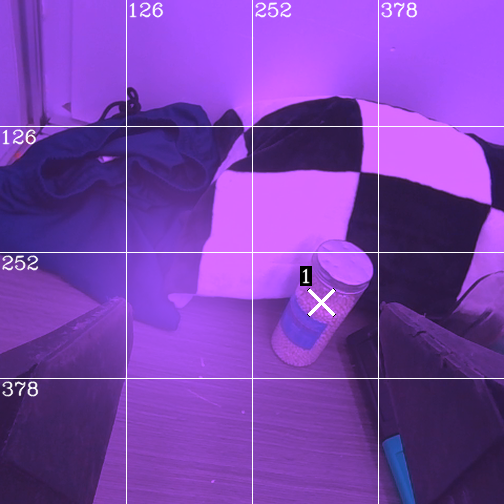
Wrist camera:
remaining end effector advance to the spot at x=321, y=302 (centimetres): 15.9
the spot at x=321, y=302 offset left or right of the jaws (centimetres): right: 5.9
